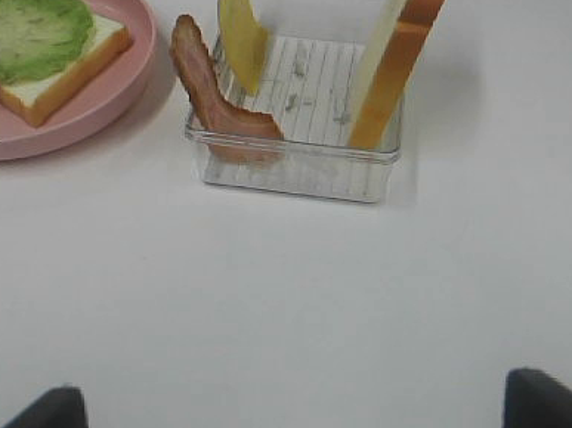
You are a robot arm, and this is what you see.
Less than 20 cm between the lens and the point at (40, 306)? nope
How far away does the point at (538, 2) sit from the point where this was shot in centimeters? 63.4
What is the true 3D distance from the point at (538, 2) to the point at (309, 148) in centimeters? 30.6
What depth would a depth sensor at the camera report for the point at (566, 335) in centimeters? 41.3
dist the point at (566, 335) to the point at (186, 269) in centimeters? 22.0
